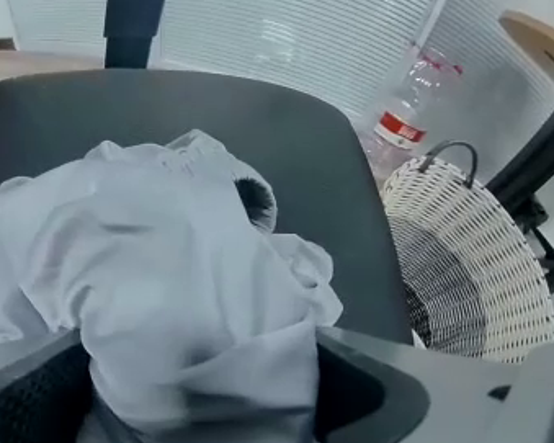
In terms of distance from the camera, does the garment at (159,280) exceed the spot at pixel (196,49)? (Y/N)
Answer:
N.
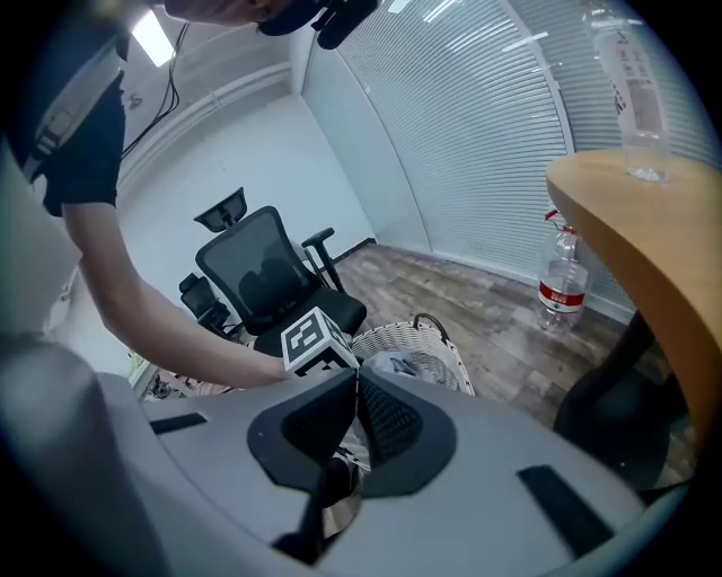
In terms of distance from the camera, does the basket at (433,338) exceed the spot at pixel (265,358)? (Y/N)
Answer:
Y.
